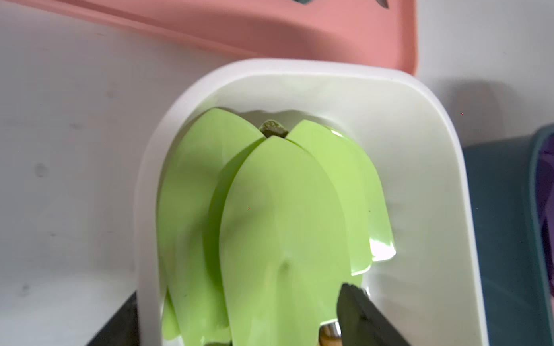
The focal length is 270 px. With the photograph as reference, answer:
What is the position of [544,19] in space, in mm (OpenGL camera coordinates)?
(361, 198, -388)

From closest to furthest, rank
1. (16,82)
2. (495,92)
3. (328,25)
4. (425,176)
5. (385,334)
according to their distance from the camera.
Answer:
(385,334) → (16,82) → (425,176) → (328,25) → (495,92)

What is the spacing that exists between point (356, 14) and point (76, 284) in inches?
9.41

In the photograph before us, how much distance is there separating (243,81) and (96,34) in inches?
3.54

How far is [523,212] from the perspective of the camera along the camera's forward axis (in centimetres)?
20.1

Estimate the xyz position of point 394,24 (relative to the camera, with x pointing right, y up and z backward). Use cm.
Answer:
(9.8, 11.8, -22.7)

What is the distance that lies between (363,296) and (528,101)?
395 millimetres

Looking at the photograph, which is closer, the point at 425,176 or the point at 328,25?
the point at 425,176

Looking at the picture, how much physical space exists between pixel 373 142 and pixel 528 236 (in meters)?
0.13

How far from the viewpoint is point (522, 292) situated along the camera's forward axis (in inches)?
8.16

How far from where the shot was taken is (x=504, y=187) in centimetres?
21.2

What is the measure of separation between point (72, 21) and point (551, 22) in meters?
0.57

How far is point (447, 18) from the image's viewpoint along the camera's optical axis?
273 millimetres

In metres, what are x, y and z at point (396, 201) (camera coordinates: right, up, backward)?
(0.063, -0.013, -0.154)

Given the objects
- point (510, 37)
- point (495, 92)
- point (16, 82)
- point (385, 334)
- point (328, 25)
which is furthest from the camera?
point (510, 37)

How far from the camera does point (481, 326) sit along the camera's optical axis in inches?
5.16

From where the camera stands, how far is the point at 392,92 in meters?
0.12

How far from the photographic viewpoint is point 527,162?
0.659ft

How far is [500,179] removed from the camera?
0.709 feet

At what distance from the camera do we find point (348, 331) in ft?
0.32

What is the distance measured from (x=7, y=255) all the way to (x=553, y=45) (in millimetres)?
606

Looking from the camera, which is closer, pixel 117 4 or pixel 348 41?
pixel 117 4
